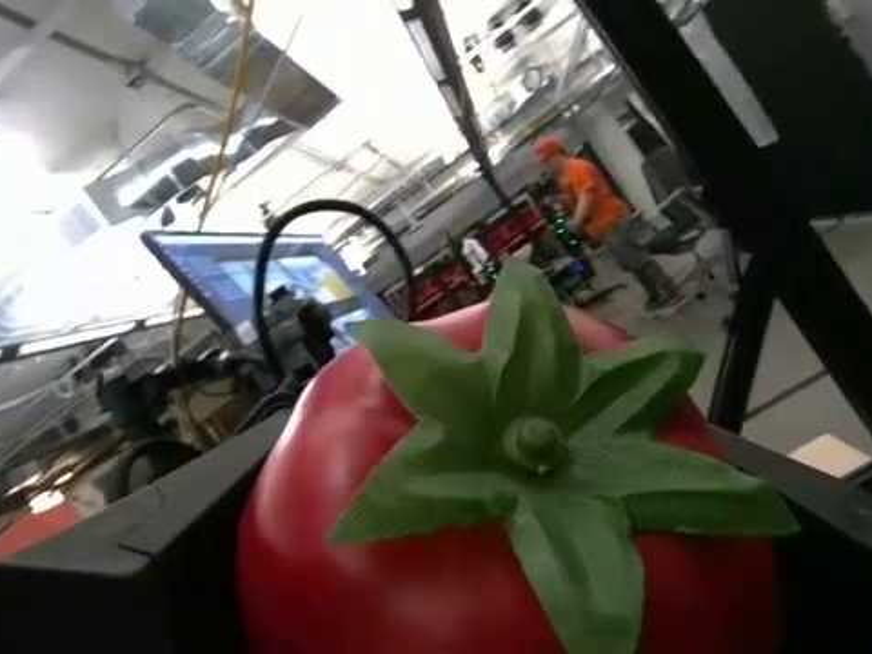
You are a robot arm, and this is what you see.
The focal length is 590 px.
How far do I shift left or right to line up with the green calyx @ 533,436 in meters? -> right by 0.002 m
From where this photo was taken, how far away is the green calyx @ 533,436 in meters? -> approx. 0.067 m
